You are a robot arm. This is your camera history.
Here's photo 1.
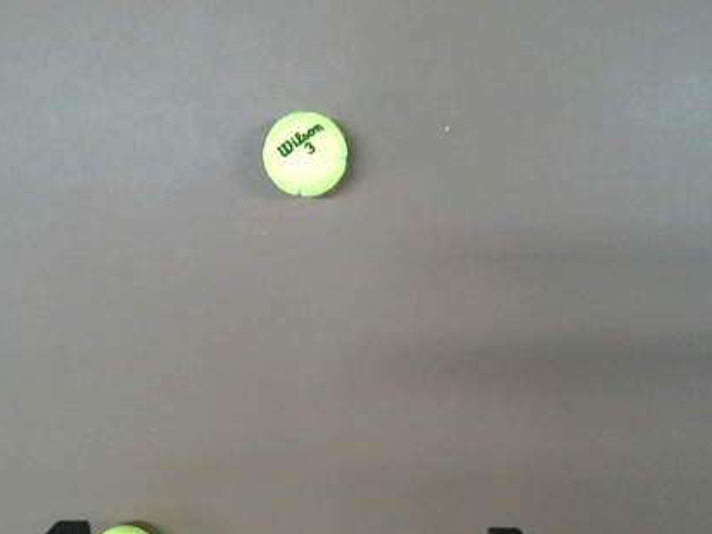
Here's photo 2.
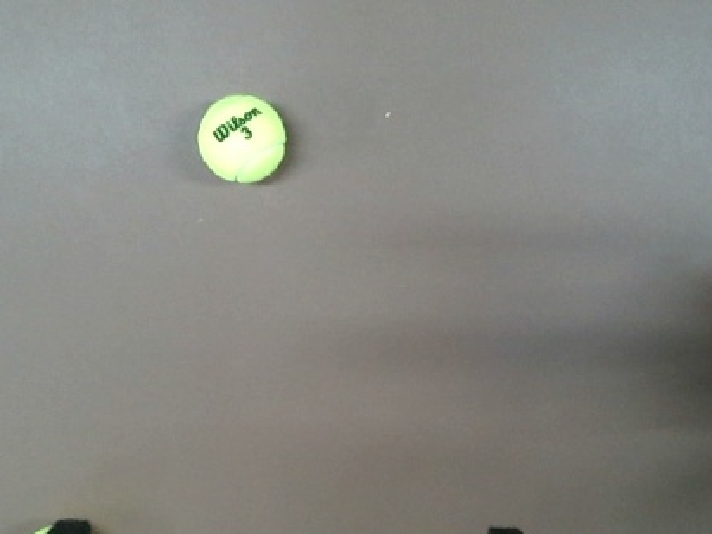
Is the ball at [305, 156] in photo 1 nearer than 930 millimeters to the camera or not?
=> Yes
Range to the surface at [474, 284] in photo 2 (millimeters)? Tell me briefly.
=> 608 millimeters or so.
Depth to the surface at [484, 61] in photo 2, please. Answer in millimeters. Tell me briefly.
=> Close to 578 millimeters.
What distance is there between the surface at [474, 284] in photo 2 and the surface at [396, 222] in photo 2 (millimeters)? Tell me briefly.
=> Roughly 91 millimeters in a straight line.
